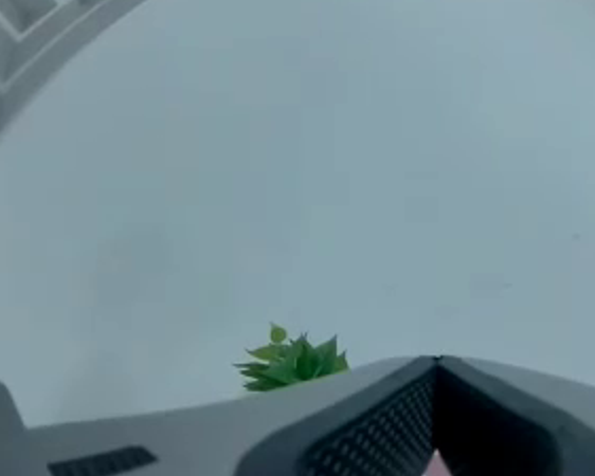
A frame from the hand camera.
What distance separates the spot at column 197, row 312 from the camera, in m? 0.676 metres
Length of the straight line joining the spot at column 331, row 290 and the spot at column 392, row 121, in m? 0.411 metres
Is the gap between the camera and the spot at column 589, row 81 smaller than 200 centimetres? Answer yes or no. yes
